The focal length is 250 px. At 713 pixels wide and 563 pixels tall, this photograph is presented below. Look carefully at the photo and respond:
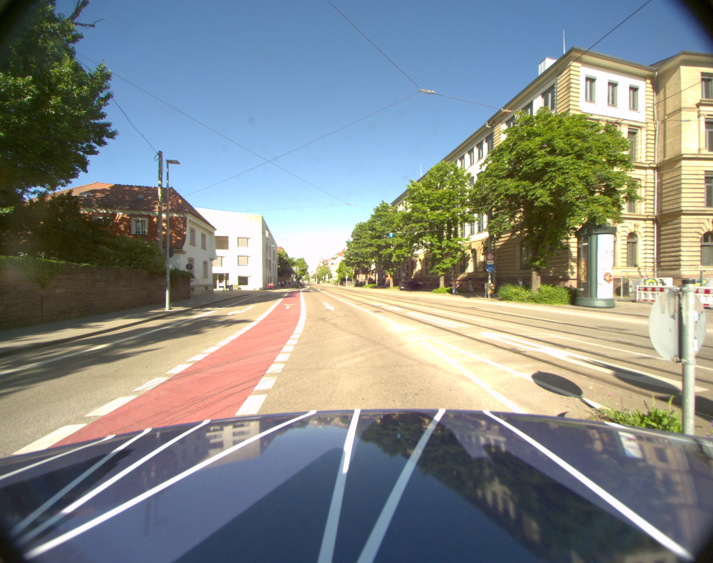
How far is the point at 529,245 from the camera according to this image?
17.1 metres

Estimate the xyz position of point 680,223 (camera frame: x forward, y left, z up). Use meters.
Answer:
(20.24, -26.12, 4.89)

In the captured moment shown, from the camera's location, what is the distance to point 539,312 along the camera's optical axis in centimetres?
1278

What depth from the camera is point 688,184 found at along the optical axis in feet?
66.1

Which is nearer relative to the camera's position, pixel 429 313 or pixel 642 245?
pixel 429 313

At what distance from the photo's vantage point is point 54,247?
12.2 m

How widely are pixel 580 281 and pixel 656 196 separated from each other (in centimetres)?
1727

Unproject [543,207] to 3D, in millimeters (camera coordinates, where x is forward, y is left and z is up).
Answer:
(13541, -10054, 4138)

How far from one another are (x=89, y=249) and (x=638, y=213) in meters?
39.9

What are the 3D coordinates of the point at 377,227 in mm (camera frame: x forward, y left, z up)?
(40805, -3143, 9193)

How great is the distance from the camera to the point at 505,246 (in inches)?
1033

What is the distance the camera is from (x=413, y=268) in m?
49.8

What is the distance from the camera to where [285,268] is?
7800 centimetres

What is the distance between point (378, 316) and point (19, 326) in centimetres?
1328

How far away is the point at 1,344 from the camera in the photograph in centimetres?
718

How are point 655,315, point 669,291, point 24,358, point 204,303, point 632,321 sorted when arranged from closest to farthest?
point 24,358, point 632,321, point 655,315, point 669,291, point 204,303

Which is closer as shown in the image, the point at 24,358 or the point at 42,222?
the point at 24,358

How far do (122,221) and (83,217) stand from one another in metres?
10.3

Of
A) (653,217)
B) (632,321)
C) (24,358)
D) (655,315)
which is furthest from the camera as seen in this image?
(653,217)

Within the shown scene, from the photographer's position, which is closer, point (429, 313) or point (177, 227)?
point (429, 313)

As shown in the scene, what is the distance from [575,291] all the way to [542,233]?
4377mm

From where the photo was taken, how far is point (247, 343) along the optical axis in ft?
23.7

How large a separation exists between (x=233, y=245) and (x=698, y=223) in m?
55.3
